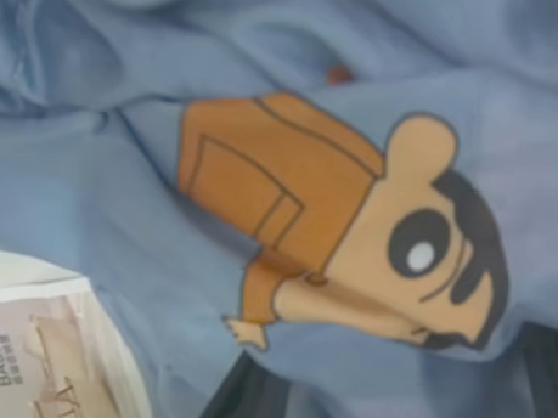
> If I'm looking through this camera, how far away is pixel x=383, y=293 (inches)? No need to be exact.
3 in
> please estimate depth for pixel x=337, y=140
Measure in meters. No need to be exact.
0.07 m
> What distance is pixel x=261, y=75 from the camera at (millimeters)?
75 mm
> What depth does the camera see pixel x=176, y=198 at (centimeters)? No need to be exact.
8 cm
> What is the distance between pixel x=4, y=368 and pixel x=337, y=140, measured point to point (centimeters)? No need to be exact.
11 cm
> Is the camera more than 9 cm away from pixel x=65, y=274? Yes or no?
Yes
